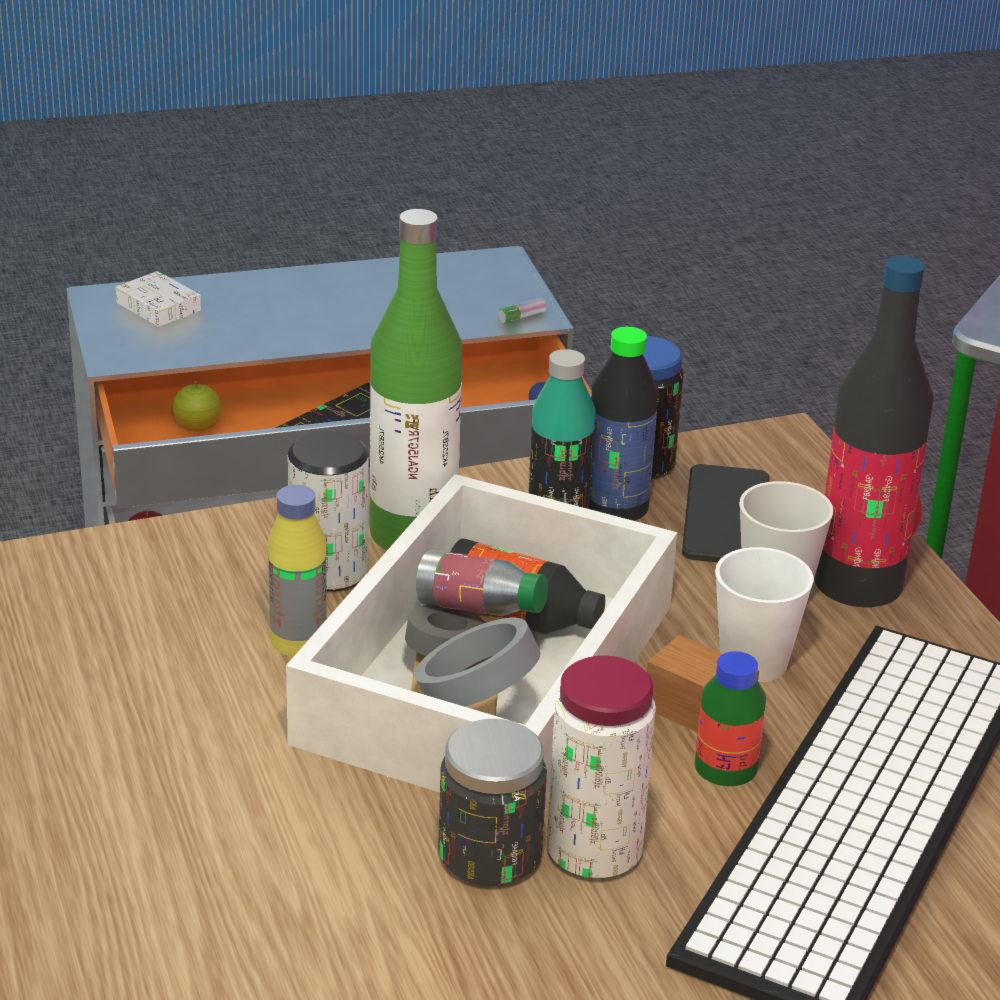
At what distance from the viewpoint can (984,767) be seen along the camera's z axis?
1.681m

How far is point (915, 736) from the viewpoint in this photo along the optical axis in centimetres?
169.0

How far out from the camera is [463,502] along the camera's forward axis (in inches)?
73.63

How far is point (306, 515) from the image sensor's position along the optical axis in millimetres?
1718

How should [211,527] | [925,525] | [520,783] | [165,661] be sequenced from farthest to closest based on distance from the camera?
[925,525] → [211,527] → [165,661] → [520,783]

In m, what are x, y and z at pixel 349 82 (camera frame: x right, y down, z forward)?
(-0.345, -0.957, 5.083)

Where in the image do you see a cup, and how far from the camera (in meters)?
(761, 605), 1.716 meters

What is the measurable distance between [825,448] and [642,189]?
2.716 m

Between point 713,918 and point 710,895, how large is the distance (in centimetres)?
2.6

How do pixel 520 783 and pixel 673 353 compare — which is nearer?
pixel 520 783

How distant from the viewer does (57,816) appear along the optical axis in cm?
160.5

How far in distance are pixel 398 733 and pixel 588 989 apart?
25.5 centimetres

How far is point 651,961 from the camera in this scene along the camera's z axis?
1501mm

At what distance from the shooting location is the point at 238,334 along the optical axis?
10.068 ft

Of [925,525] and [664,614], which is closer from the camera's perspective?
[664,614]

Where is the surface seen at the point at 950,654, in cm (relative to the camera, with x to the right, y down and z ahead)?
(36.2, 12.4, 178.1)

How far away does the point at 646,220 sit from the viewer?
4.595 meters

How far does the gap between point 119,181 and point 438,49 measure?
86.8 cm
